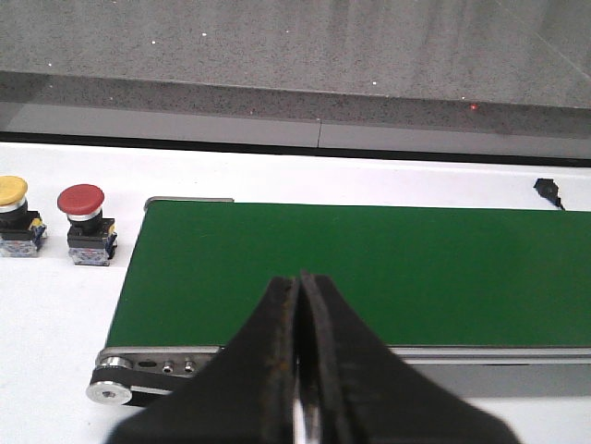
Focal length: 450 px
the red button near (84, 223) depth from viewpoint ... 0.406 meters.
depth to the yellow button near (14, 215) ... 0.411 meters.
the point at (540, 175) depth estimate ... 0.618 meters.
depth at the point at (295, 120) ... 0.580 meters.
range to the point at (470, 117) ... 0.577 meters.
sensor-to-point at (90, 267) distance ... 0.440 meters.
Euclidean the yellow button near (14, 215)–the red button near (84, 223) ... 0.066 meters.
